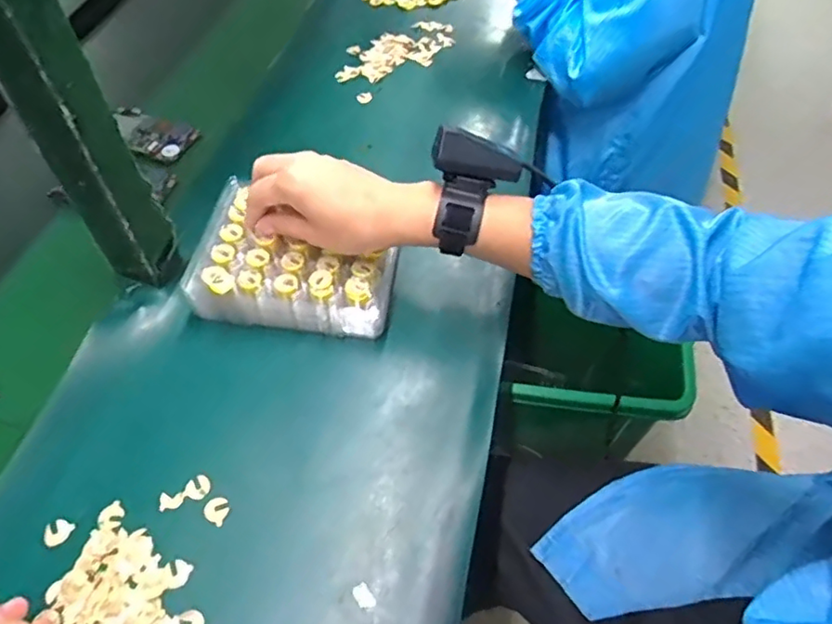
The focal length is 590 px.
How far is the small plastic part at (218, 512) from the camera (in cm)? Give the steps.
Edge pixels: (223, 497), (209, 522)
Physical size ≈ 2.1 cm
Apparent size = √((223 − 209)² + (522 − 497)²) = 29 px
Depth = focal length × physical size ÷ apparent size = 590 × 2.1 ÷ 29 = 42.7 cm
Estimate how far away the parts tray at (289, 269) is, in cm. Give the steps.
Edge pixels: (198, 243), (385, 325)
Physical size ≈ 18.8 cm
Apparent size = √((385 − 198)² + (325 − 243)²) = 204 px
Depth = focal length × physical size ÷ apparent size = 590 × 18.8 ÷ 204 = 54.4 cm
